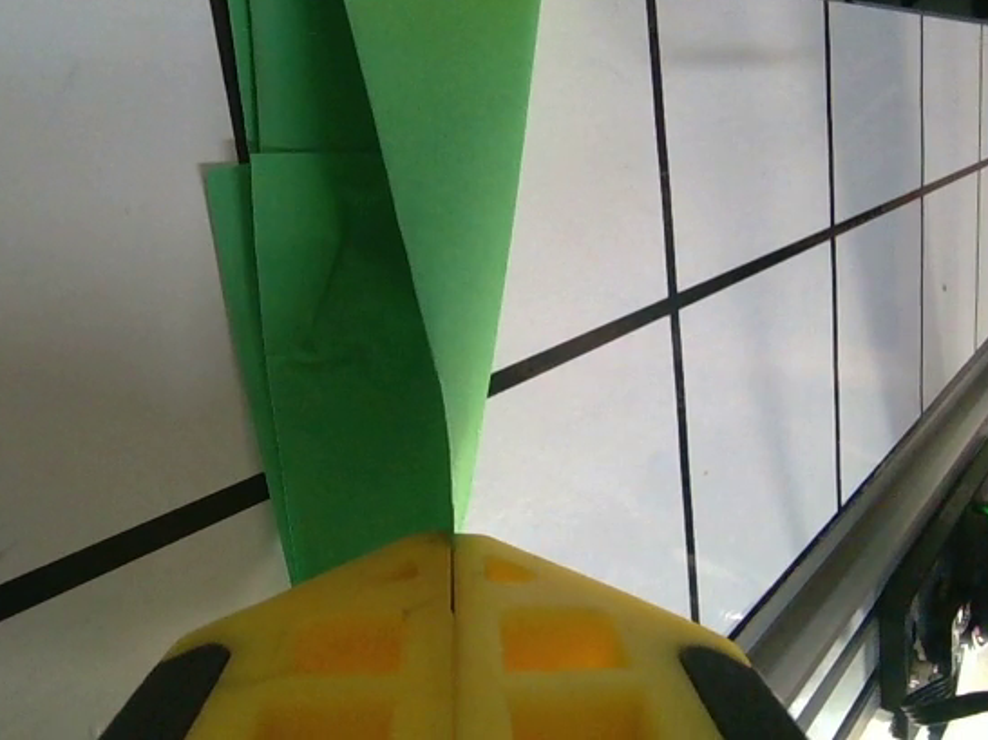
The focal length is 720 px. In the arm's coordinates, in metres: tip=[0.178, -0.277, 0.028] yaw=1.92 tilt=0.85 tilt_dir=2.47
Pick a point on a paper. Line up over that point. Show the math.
Paper: at (386, 29)
Going straight down, the gripper lands at: (375, 539)
Error right in the picture ≈ 0.003 m
Error up in the picture ≈ 0.073 m
Picture right, in the arm's axes = (cos(yaw), sin(yaw)) = (cos(1.92), sin(1.92)) = (-0.342, 0.940)
Picture up, in the arm's axes = (-sin(yaw), cos(yaw)) = (-0.940, -0.342)
Move = error right * picture right + error up * picture up = 0.003 * (-0.342, 0.940) + 0.073 * (-0.940, -0.342) = (-0.070, -0.022) m
Goal = tip + move = (0.178, -0.277) + (-0.070, -0.022) = (0.108, -0.299) m
Length of the move = sqrt((-0.070)^2 + (-0.022)^2) = 0.073 m
Lined up before the move (within 0.02 m)? 0.073 >= 0.02, so no
